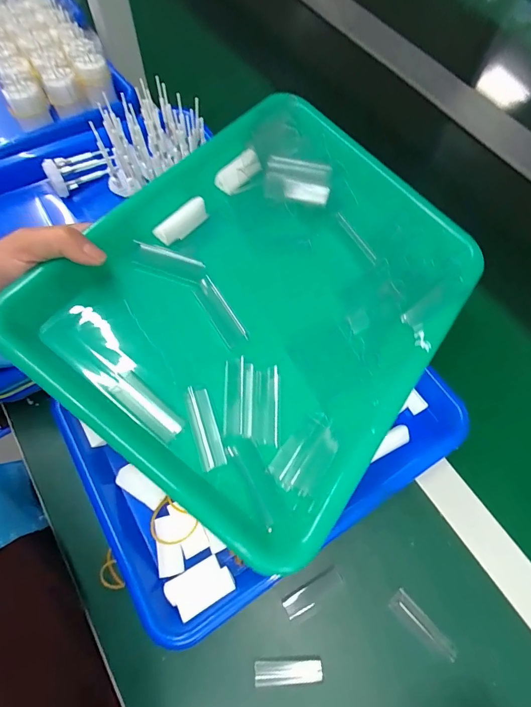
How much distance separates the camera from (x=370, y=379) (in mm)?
274

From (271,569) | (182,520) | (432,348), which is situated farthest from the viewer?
(182,520)

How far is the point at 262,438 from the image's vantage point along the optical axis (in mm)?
256

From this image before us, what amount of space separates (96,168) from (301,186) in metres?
0.253

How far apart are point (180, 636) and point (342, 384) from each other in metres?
0.224

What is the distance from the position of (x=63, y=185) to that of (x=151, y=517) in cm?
36.2

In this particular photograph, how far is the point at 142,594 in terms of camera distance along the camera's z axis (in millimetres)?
297

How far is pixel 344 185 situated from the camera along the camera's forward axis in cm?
33.8

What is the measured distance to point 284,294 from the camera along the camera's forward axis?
1.020ft

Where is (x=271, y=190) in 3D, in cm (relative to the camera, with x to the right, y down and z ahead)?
(0.5, -13.7, 31.1)

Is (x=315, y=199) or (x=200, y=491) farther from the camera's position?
(x=315, y=199)

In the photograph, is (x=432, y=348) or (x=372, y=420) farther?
(x=432, y=348)

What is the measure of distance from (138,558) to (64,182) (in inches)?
15.41

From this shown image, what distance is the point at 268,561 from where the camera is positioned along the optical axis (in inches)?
8.19

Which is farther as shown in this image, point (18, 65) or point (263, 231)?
point (18, 65)

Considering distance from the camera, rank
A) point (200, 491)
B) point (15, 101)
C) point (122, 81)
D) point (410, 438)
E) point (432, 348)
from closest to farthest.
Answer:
point (200, 491), point (432, 348), point (410, 438), point (15, 101), point (122, 81)

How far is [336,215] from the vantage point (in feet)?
1.071

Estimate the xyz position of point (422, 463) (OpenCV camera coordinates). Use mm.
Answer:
(143, 101, 338)

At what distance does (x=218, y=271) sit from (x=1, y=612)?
27.4cm

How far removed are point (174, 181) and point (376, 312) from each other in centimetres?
19.4

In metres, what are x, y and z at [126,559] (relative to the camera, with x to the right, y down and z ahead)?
(-0.116, 0.172, 0.309)

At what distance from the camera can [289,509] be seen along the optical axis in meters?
0.233

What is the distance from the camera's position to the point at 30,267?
0.241 m
